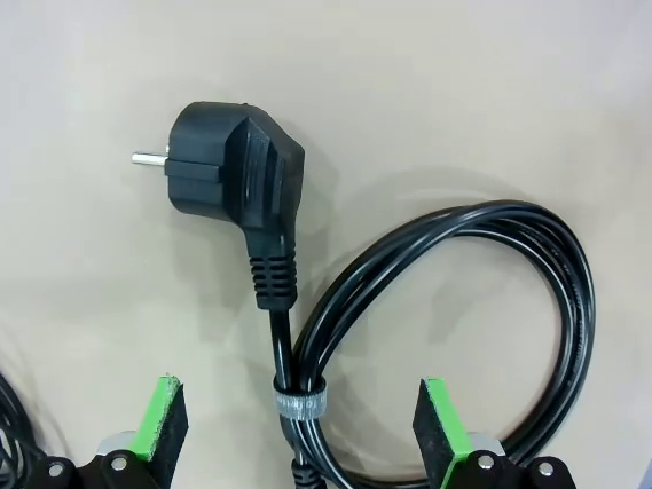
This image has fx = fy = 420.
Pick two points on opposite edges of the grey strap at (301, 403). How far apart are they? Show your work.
Physical size ≈ 1.9 cm
Opposite edges: (277, 404), (326, 403)
Size in the image = √((326 - 277)² + (404 - 403)²) = 49 px
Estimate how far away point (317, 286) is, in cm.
15.7
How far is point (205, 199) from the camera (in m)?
0.12
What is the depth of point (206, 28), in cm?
12.7
